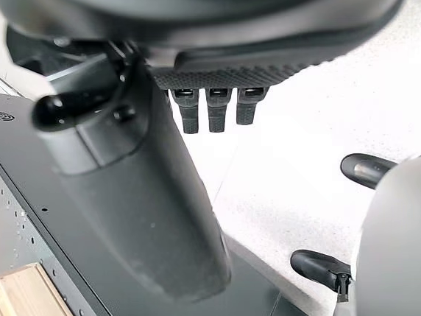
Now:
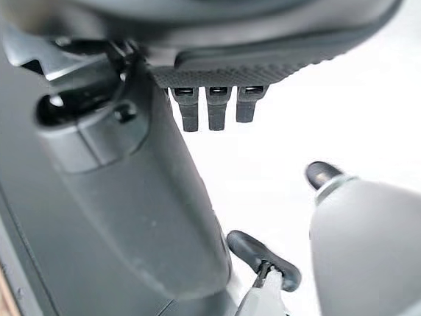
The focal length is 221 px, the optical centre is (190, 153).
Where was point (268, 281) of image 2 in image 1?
[352, 292]
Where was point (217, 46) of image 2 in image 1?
on the gripper
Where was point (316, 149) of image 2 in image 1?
[341, 144]
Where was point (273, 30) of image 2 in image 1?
on the gripper
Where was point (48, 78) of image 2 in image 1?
on the gripper
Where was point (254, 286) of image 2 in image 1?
[339, 302]
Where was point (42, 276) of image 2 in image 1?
out of view
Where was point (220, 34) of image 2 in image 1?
on the gripper
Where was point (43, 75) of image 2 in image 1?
on the gripper
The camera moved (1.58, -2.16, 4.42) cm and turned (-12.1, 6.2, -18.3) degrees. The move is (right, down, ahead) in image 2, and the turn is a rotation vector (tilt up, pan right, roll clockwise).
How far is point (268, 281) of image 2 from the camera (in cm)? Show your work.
Match in image 1: (352, 292)
Lens distortion: small
With the camera's turn undone = (352, 292) rotated by (12.1, -6.2, 18.3) degrees = (267, 261)
Shift in y = 261 - 281 = -20 px
Pixels from centre = 261 - 153 = 108 px
Depth = (focal length · move down - pixels from centre · move ahead) / shift = (221 · (-2.16) - 108 · 4.42) / (-20) = (-477.36 - 477.36) / (-20) = -954.72 / (-20) = 47.7 cm
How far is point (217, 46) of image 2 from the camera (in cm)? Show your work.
Match in image 1: it moves with the camera, so can't triangulate
Depth by eye ≈ 5.9 cm
